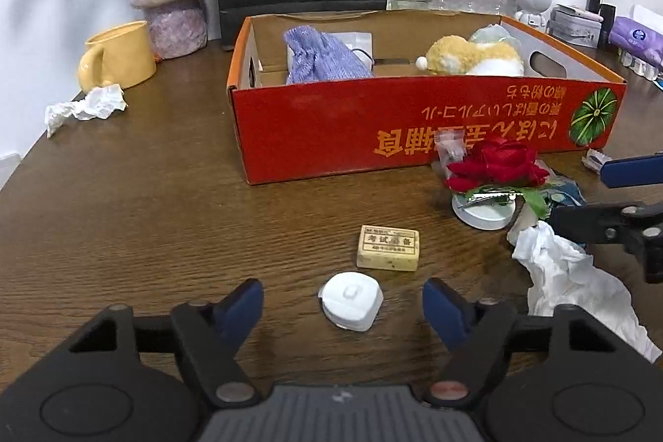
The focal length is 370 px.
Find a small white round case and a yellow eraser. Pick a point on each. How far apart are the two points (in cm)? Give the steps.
Small white round case: pixel (350, 300), depth ≈ 16.3 cm
Yellow eraser: pixel (388, 245), depth ≈ 18.7 cm
Offset across the image ≈ 3.0 cm
Depth offset = 18.7 − 16.3 = 2.4 cm
Total distance = √(offset across the image² + depth offset²) = √(3.0² + 2.4²) = 3.8 cm
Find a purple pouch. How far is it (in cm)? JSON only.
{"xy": [321, 56], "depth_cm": 29.6}
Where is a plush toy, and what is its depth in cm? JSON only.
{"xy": [471, 56], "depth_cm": 33.0}
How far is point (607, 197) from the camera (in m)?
0.23
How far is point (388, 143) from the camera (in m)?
0.24
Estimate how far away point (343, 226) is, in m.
0.22
